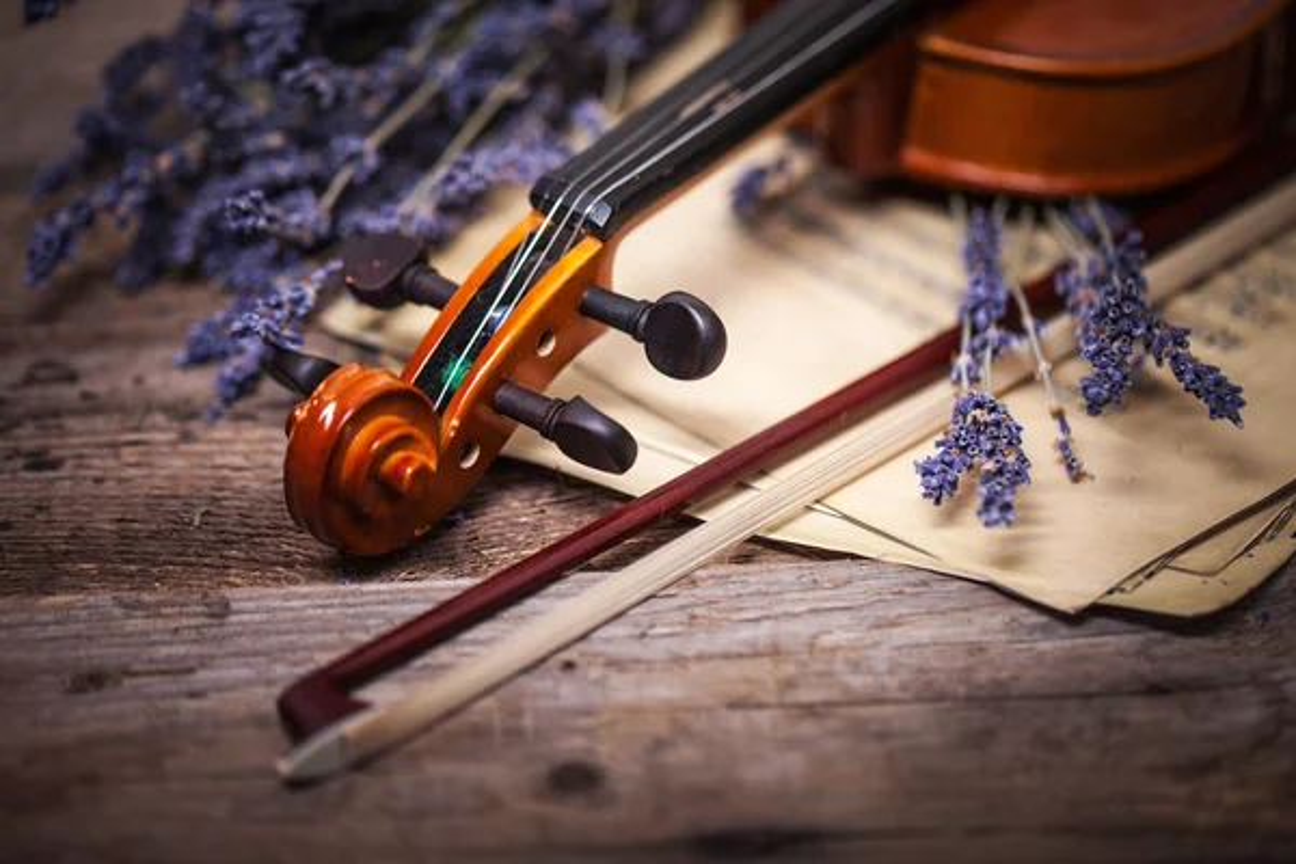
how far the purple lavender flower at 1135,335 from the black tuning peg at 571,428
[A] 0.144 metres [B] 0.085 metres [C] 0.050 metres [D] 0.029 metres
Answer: [A]
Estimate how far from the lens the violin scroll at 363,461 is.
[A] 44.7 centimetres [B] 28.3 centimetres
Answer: [A]
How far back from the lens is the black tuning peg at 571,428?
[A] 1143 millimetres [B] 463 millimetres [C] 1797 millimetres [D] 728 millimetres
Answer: [B]
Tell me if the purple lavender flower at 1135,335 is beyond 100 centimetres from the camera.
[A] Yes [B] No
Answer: [B]
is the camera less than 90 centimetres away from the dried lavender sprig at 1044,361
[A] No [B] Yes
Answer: [B]
